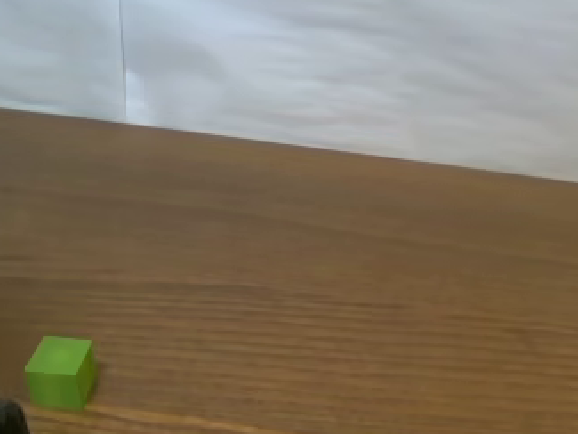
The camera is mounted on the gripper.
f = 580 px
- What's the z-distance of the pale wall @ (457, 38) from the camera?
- approximately 22.7 inches
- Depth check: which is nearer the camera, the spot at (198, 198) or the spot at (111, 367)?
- the spot at (111, 367)
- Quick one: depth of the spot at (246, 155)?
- approximately 24.0 inches
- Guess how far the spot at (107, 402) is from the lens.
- approximately 12.2 inches
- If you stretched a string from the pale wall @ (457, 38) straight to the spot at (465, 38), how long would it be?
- approximately 0.3 inches
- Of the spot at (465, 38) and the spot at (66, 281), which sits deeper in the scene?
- the spot at (465, 38)
